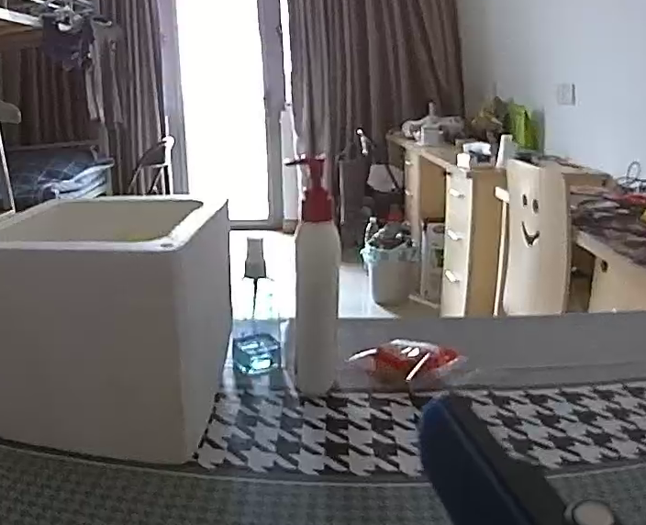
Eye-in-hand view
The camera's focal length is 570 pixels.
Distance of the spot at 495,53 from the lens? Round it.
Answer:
Looks like 3.0 m.
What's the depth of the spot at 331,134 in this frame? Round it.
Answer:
The depth is 3.8 m.
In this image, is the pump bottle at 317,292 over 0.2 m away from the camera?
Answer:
yep
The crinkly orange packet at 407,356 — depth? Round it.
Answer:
The camera is 0.5 m from the crinkly orange packet at 407,356.
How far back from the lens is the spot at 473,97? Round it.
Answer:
That's 3.5 m.
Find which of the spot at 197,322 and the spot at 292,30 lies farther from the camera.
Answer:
the spot at 292,30
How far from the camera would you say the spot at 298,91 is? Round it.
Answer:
It's about 3.7 m away.
